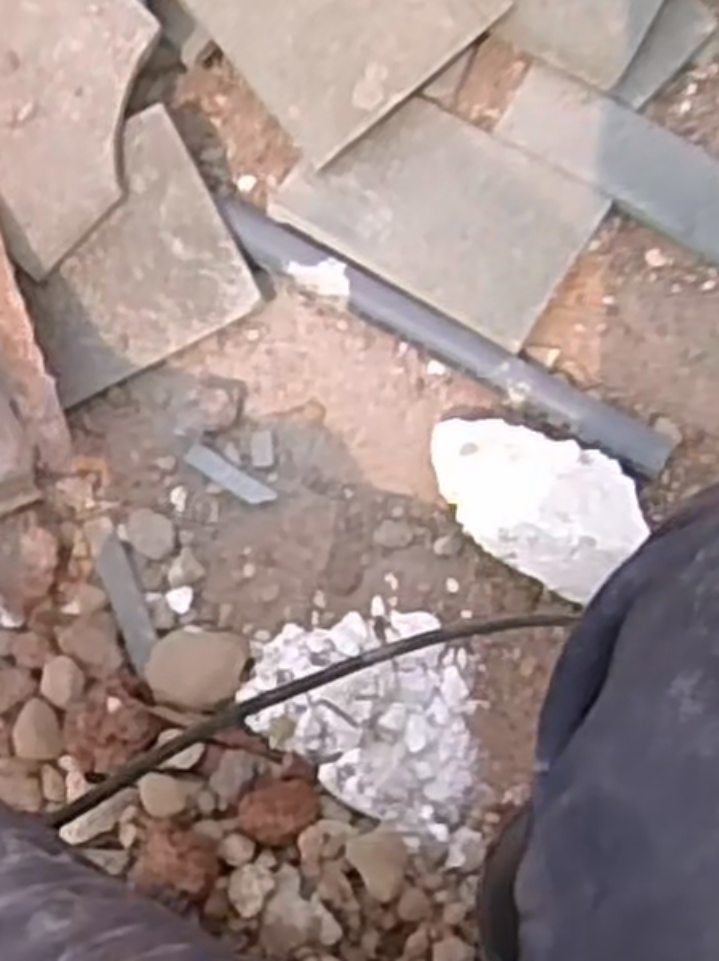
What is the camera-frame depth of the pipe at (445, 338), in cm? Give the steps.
Opposite edges: (222, 214), (669, 461)
Actual span across the view ≈ 26.5 cm
Span in pixels = √((669 − 222)² + (461 − 214)²) = 511 px
Focal length ≈ 1220 px
Distance from the camera = focal length × actual span ÷ span in pixels = 1220 × 26.5 ÷ 511 = 63.3 cm
